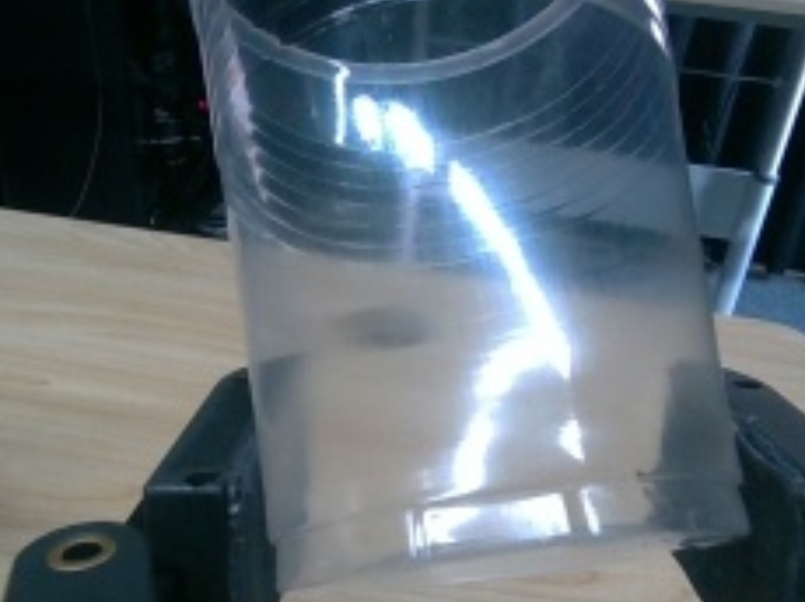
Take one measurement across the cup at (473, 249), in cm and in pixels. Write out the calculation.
True span ≈ 5.0 cm
Edge pixels: (243, 287), (695, 213)
Span in pixels = √((695 - 243)² + (287 - 213)²) = 458 px
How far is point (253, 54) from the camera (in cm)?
7.8
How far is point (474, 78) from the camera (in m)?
0.074
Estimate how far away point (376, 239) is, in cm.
7.5
